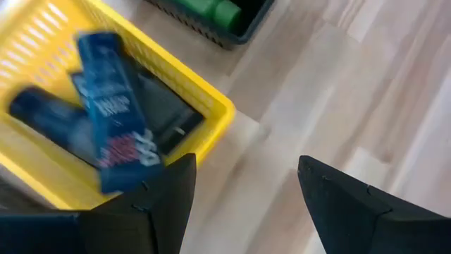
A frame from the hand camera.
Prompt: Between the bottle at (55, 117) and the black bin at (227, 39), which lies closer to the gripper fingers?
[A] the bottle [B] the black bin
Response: [B]

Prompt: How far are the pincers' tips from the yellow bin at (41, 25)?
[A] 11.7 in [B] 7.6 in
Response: [B]

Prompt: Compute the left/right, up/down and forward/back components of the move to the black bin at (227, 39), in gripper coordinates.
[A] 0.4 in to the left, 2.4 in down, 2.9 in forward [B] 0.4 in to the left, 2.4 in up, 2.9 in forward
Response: [B]

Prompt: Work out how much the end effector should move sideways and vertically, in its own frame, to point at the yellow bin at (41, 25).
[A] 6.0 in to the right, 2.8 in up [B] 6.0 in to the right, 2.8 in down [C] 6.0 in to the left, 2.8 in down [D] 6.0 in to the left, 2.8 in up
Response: [D]

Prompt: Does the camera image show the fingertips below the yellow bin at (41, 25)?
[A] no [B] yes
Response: [B]

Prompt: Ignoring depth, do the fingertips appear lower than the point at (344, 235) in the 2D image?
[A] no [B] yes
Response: [A]

